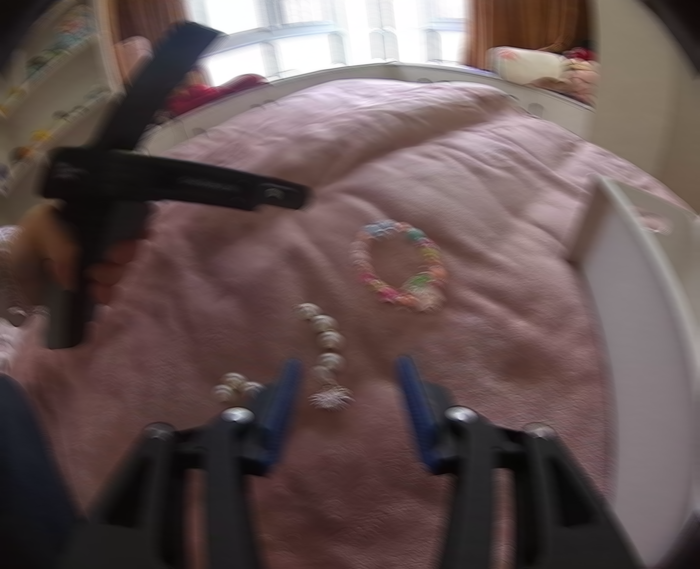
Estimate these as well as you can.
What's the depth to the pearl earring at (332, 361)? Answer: About 16.6 centimetres
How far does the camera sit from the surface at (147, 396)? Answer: About 15.0 centimetres
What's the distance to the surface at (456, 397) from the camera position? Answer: About 14.8 centimetres
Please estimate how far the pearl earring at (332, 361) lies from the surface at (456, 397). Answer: About 8.1 centimetres
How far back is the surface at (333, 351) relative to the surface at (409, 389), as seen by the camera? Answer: About 7.9 centimetres
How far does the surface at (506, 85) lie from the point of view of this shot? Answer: About 105.8 centimetres
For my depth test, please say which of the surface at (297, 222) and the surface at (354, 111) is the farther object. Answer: The surface at (354, 111)
